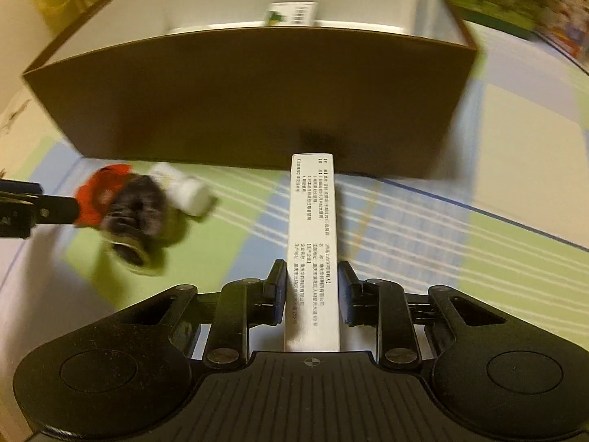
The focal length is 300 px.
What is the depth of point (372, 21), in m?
0.342
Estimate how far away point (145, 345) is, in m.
0.055
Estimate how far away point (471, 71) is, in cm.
13.4
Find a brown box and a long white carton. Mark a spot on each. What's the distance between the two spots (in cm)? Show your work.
Brown box: at (248, 93), depth ~ 17.0 cm
Long white carton: at (312, 240), depth ~ 14.1 cm
Offset in the image plane ~ 8.9 cm
Depth offset = 17.0 - 14.1 = 2.9 cm
Straight-line distance = sqrt(offset in the image plane**2 + depth offset**2) = sqrt(8.9**2 + 2.9**2) = 9.4 cm
